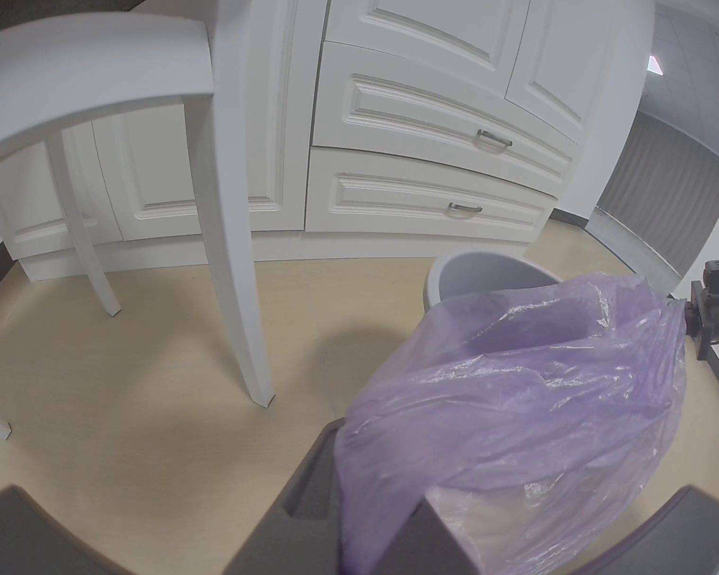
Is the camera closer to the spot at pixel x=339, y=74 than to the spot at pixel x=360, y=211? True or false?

true

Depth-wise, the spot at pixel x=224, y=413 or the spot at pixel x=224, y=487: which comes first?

That would be the spot at pixel x=224, y=487.

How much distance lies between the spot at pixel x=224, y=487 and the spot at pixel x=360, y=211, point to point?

It's about 21.3 in.

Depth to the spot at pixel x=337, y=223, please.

Approximately 21.1 in.

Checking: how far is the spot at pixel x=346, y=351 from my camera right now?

The spot at pixel x=346, y=351 sits about 16.1 in away.

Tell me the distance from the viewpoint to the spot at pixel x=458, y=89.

Roughly 15.3 in.

